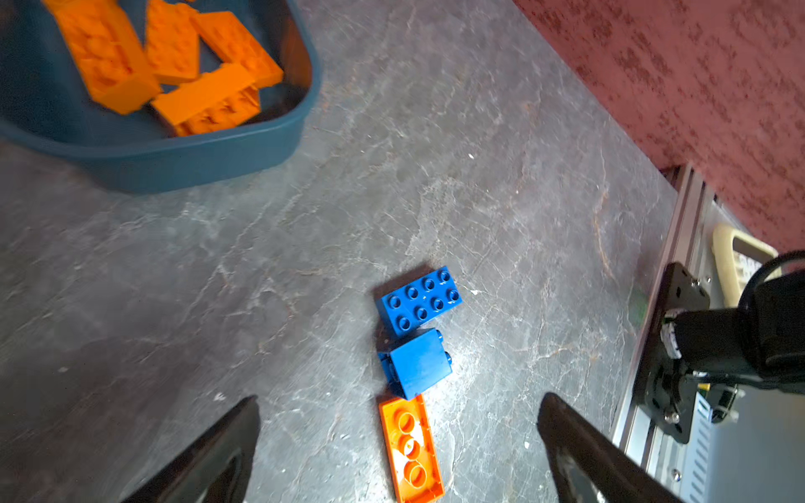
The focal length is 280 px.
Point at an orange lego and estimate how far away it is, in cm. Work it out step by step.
Location: (403, 416)
Edge pixels: (388, 456), (434, 446)
Span in the image = √((434 − 388)² + (456 − 446)²) = 47 px
Actual span ≈ 3.4 cm
Depth = focal length × actual span ÷ span in the image = 280 × 3.4 ÷ 47 = 20.3 cm
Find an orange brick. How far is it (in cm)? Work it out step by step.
Location: (214, 103)
Edge pixels: (169, 123), (254, 83)
Span in the image = √((254 − 169)² + (123 − 83)²) = 94 px
Actual span ≈ 6.1 cm
Depth = focal length × actual span ÷ span in the image = 280 × 6.1 ÷ 94 = 18.2 cm
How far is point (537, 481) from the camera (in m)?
0.235
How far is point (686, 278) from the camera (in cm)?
37.3
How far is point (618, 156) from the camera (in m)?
0.412
